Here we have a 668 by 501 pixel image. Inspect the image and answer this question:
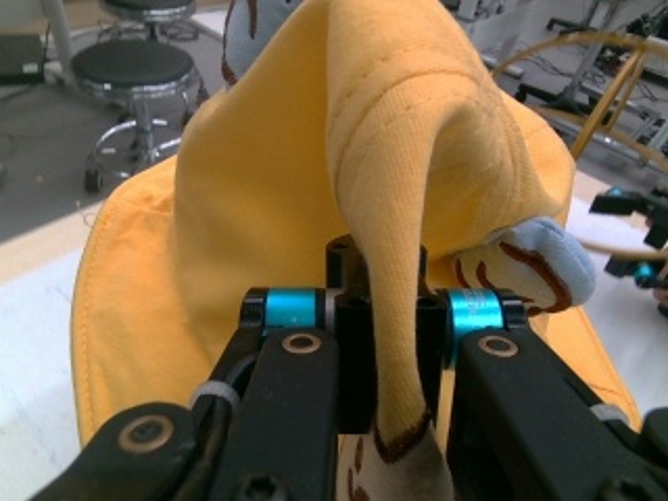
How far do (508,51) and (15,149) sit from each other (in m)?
2.510

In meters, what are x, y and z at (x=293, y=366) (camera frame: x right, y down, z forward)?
(-0.006, 0.017, 0.068)

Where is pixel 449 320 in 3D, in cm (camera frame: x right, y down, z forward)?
(2.1, 1.3, 8.4)

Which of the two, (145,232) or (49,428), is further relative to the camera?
(49,428)

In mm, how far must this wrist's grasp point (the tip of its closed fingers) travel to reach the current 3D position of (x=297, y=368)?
49

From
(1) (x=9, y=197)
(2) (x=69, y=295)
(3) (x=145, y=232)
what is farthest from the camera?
(1) (x=9, y=197)

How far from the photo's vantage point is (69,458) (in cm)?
29.2

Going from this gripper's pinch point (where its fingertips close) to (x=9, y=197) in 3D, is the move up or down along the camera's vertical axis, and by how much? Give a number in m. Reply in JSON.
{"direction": "up", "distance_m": 0.168}

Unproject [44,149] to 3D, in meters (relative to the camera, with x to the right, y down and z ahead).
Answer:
(-0.992, -0.348, 1.531)

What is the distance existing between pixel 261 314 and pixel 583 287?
0.082 metres

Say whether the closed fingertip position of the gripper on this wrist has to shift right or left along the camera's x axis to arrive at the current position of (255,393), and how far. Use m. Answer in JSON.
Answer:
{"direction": "left", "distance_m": 0.019}

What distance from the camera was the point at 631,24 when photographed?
10.329ft

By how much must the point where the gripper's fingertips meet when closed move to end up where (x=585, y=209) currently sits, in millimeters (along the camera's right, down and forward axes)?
(316, -60, 471)

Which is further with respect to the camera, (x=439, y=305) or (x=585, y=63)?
(x=585, y=63)

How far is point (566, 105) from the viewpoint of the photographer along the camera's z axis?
228.1 centimetres

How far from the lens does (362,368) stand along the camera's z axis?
8.6cm

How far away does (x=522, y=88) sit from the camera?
243.5 cm

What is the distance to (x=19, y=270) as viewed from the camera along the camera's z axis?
16.32 inches

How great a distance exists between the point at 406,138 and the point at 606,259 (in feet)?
1.774

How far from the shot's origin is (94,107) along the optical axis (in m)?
1.761

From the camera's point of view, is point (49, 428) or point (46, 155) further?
point (46, 155)

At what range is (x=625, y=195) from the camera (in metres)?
0.448

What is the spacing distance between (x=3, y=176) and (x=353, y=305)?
5.447 ft

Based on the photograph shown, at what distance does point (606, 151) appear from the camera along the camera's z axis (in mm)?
2156

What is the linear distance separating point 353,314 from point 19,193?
1610mm

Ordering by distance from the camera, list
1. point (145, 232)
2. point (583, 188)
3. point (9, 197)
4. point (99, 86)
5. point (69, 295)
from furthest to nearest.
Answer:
point (9, 197)
point (99, 86)
point (583, 188)
point (69, 295)
point (145, 232)

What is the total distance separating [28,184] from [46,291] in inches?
49.47
